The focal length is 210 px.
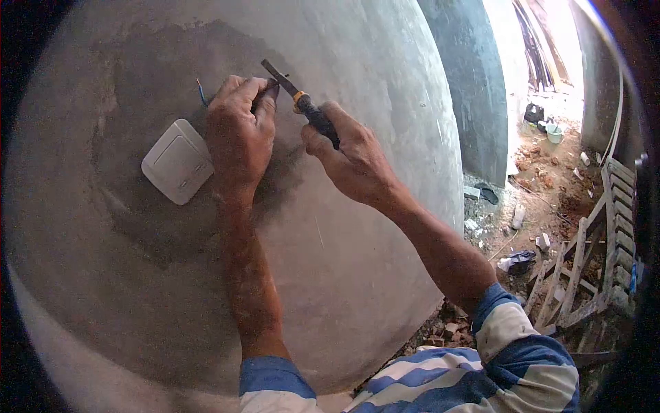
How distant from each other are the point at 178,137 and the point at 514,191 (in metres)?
2.212

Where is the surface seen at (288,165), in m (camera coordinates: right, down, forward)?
(-0.053, -0.060, 0.283)

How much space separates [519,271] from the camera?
0.999 meters

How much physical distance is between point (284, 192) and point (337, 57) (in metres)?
0.219

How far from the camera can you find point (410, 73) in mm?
343

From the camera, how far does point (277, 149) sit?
0.871 ft

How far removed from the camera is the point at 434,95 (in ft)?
1.321

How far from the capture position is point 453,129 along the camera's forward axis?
49.9 centimetres

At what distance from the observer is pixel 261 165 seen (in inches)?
7.80

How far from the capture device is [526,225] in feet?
3.784

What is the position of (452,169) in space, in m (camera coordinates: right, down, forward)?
(0.380, -0.121, 0.559)

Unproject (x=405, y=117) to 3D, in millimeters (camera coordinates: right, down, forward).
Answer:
(154, -181, 375)

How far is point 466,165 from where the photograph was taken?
67.33 inches

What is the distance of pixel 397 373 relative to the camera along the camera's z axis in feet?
1.044

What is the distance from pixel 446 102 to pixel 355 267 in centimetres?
47.5
